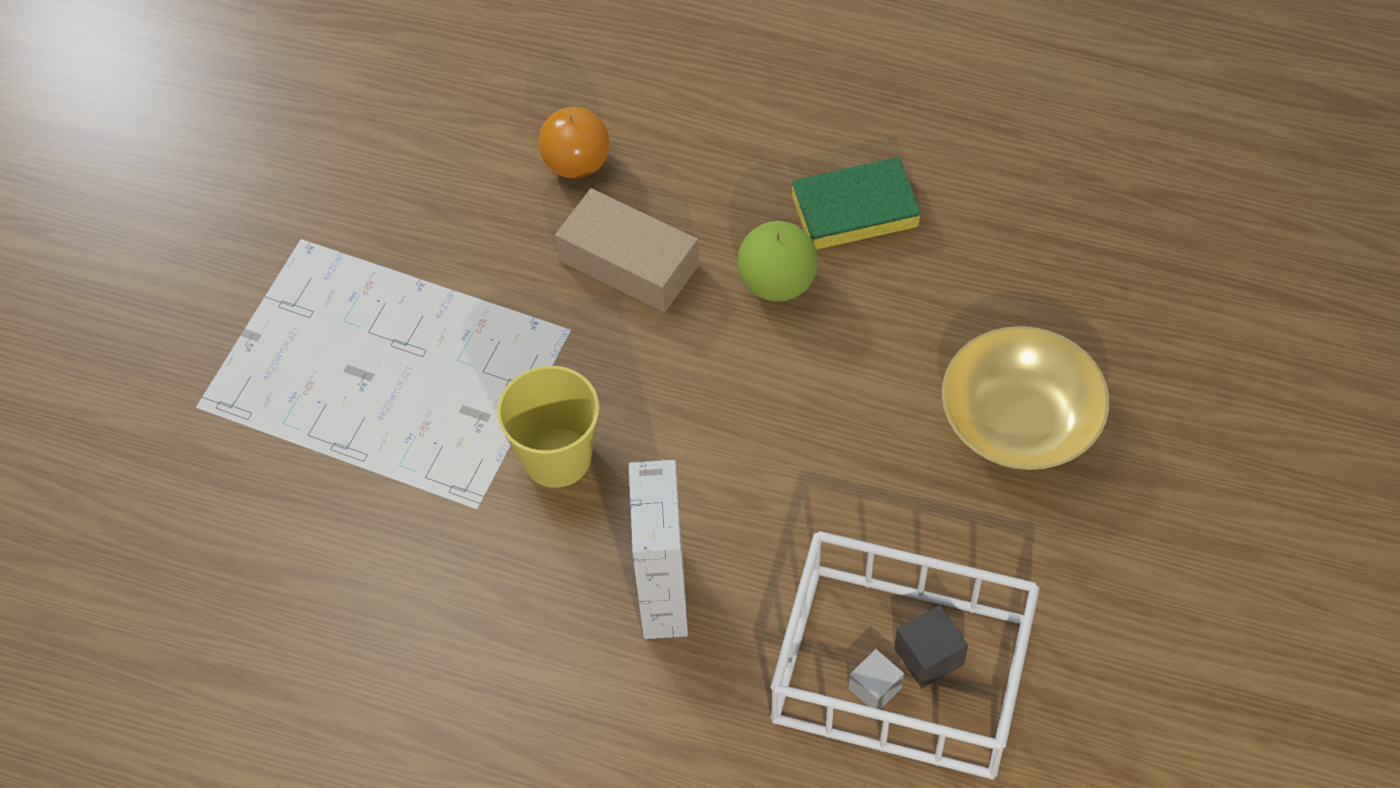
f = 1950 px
In this picture, how far from the camera is the sponge at (856, 203) in meters? 1.93
Along the viewing direction, how far away is the point at (1200, 643) in meters? 1.70
Straight-line distance, the block at (876, 680) to the cup at (550, 423) in meters? 0.40
